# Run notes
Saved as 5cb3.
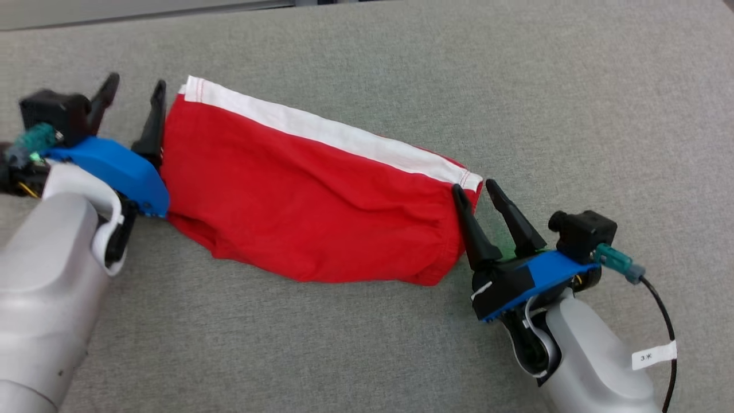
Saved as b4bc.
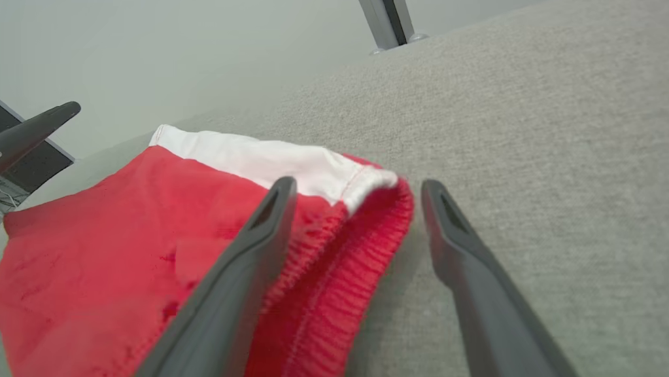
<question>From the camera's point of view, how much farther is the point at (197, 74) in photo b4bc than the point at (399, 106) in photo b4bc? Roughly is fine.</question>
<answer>49 cm.</answer>
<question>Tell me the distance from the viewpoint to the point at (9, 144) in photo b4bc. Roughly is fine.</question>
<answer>24 cm.</answer>
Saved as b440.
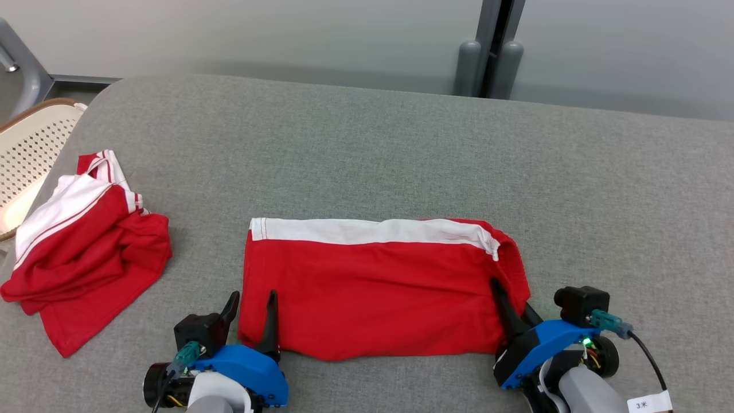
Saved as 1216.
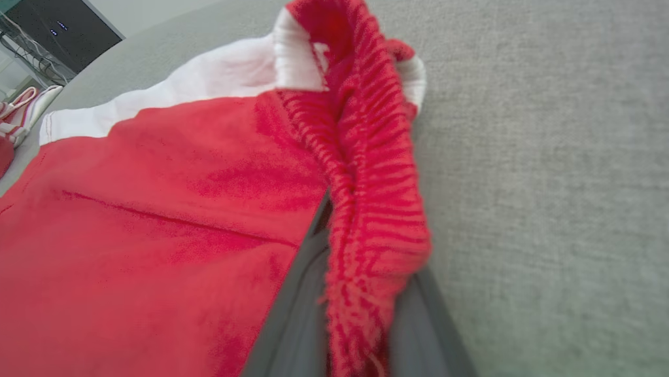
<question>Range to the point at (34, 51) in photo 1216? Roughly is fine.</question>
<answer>149 cm.</answer>
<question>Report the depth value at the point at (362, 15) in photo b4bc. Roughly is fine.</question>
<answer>53 cm.</answer>
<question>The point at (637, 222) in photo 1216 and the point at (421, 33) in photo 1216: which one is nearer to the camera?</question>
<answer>The point at (637, 222) in photo 1216.</answer>
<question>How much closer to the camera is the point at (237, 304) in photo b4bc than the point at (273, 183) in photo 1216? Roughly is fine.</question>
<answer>5 cm.</answer>
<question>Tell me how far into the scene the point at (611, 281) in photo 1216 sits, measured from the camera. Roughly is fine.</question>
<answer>6 cm.</answer>
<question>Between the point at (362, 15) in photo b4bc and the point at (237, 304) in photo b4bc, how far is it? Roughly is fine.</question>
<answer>57 cm.</answer>
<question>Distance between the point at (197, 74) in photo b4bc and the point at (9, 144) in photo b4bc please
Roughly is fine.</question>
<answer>50 cm.</answer>
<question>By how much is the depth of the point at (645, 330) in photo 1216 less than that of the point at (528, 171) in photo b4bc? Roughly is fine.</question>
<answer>6 cm.</answer>
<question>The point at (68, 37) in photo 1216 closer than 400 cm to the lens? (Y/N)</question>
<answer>Y.</answer>
